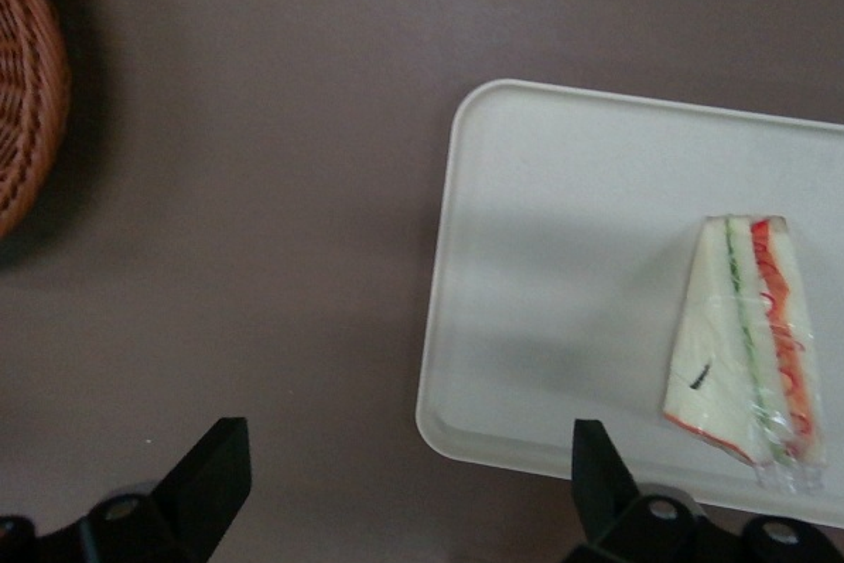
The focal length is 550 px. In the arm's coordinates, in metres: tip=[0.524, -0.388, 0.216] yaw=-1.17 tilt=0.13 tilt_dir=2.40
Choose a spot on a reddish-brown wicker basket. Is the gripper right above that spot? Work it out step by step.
Reddish-brown wicker basket: pixel (33, 54)
Where the gripper would land: (472, 259)
Error right in the picture ~ -0.246 m
Error up in the picture ~ 0.129 m
Picture right, in the arm's axes = (cos(yaw), sin(yaw)) = (cos(-1.17), sin(-1.17)) = (0.390, -0.921)
Picture up, in the arm's axes = (-sin(yaw), cos(yaw)) = (0.921, 0.390)
Move = error right * picture right + error up * picture up = -0.246 * (0.390, -0.921) + 0.129 * (0.921, 0.390) = (0.023, 0.277) m
New position = tip + move = (0.524, -0.388) + (0.023, 0.277) = (0.547, -0.111) m
Distance to move = sqrt(0.023**2 + 0.277**2) = 0.278 m
Lined up (within 0.02 m)? 0.278 >= 0.02, so no
